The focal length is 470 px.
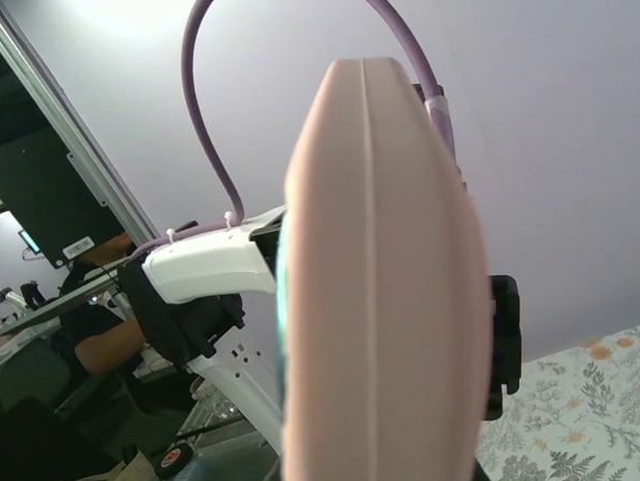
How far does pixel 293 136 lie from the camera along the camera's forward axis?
716mm

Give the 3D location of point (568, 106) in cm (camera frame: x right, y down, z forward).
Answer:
(35.1, -19.0, 62.4)

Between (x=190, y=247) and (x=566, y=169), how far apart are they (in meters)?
0.543

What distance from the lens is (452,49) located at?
0.630 metres

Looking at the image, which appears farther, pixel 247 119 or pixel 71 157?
pixel 71 157

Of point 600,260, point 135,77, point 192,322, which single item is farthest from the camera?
point 135,77

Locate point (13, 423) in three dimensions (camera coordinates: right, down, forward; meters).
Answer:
(-0.833, 0.503, 1.362)

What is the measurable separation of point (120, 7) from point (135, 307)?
18.39 inches

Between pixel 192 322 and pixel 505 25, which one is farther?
pixel 505 25

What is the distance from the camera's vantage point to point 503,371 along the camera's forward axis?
0.211 metres

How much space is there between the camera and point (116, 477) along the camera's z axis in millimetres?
1342

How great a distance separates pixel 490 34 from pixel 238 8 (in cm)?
34.8

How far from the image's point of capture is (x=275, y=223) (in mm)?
350

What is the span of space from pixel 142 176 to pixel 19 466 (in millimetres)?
998

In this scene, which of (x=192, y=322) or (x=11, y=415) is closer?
(x=192, y=322)

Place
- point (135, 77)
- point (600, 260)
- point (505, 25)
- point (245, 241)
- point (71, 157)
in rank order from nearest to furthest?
point (245, 241), point (505, 25), point (600, 260), point (135, 77), point (71, 157)

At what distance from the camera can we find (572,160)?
65.0 centimetres

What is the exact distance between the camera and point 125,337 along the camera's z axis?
5.004 feet

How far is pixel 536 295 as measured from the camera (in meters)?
0.741

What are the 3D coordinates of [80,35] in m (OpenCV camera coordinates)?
(-0.351, -0.303, 0.735)

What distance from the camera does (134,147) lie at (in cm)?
78.8

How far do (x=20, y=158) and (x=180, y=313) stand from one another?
613 millimetres
